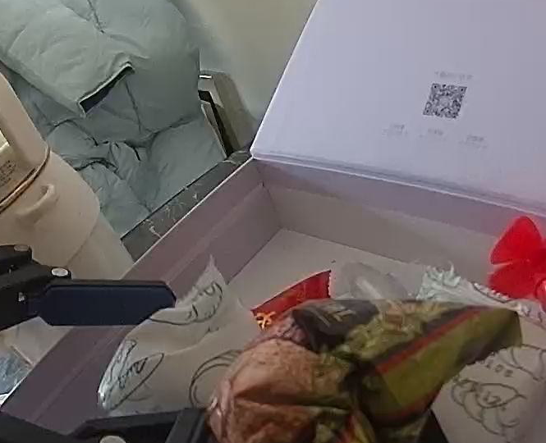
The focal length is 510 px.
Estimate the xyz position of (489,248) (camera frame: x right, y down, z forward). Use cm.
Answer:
(10.2, 1.1, 22.3)

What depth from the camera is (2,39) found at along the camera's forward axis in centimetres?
70.9

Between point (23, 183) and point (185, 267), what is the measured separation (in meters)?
0.10

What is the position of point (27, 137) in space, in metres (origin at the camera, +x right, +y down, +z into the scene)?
(-0.118, -0.043, 0.221)

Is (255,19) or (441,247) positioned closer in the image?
(441,247)

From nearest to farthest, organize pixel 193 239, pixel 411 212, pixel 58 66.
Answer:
pixel 411 212 → pixel 193 239 → pixel 58 66

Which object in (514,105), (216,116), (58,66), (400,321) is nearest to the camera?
(400,321)

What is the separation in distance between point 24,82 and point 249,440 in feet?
2.67

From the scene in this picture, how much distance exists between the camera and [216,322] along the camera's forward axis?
165mm

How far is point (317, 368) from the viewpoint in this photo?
0.10 metres

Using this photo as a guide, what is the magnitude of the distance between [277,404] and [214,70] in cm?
89.8

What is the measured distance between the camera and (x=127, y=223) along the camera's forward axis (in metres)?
0.80

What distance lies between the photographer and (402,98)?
0.818 ft

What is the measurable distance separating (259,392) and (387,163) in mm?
170

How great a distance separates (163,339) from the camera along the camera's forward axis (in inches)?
6.32

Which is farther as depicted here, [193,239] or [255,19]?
[255,19]

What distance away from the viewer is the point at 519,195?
0.20 metres

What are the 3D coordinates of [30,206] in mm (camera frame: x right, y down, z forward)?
(-117, -10, 225)

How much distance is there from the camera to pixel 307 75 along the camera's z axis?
295mm

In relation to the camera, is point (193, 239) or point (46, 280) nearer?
point (46, 280)

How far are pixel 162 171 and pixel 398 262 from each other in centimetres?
67.4

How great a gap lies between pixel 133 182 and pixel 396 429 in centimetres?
79.3

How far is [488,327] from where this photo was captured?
9.9 centimetres
